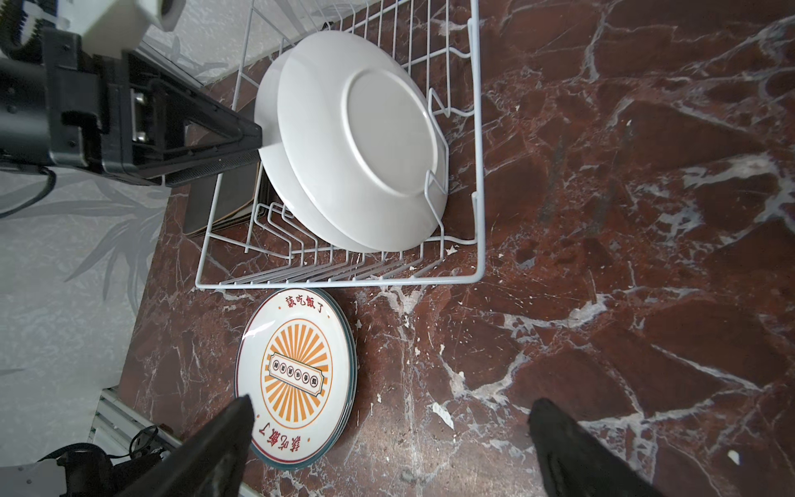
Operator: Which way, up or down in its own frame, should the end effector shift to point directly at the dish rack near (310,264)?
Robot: down
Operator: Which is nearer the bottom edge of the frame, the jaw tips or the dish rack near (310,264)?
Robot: the jaw tips
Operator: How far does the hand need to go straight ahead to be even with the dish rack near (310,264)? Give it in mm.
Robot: 301
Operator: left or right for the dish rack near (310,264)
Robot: left
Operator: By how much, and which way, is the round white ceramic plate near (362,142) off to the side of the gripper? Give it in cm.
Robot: left by 1.7
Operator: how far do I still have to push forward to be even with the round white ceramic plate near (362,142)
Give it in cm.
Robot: 17.9
